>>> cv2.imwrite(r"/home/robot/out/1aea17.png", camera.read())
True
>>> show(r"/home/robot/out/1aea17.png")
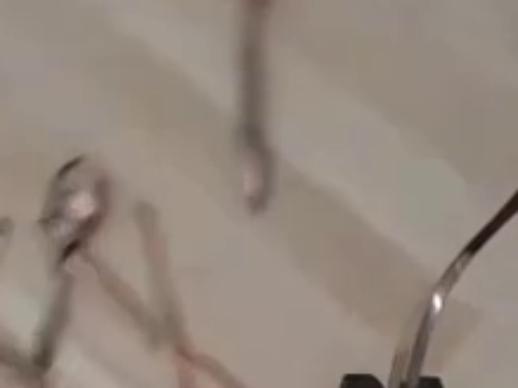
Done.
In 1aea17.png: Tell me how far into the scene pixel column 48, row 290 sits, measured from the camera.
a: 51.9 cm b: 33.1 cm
a
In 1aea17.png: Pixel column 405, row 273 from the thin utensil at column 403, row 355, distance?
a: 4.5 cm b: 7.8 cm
a
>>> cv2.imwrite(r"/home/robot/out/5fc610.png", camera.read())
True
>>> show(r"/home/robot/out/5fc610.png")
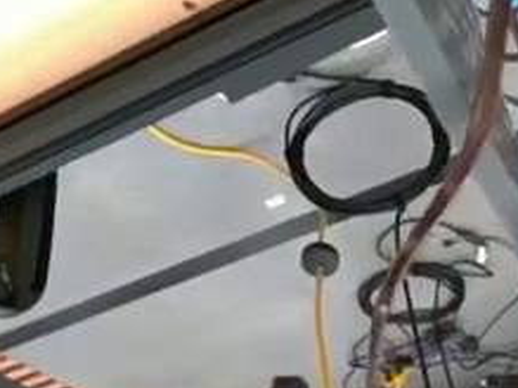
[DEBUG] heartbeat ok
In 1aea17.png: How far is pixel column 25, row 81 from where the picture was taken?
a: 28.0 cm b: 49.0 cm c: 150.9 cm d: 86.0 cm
b
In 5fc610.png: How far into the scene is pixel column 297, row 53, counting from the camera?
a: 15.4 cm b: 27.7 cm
b
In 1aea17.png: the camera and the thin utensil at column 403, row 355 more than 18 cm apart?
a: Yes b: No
a
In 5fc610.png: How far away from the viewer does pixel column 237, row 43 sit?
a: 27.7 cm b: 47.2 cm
a
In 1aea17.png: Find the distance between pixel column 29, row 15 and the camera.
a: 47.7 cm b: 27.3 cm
a
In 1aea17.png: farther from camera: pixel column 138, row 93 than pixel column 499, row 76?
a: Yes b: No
a
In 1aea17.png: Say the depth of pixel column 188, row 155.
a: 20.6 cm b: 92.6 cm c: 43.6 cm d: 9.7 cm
c
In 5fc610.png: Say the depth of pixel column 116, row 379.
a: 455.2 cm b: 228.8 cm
b
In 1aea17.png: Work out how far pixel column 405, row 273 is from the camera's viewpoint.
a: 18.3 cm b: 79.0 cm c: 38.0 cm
c
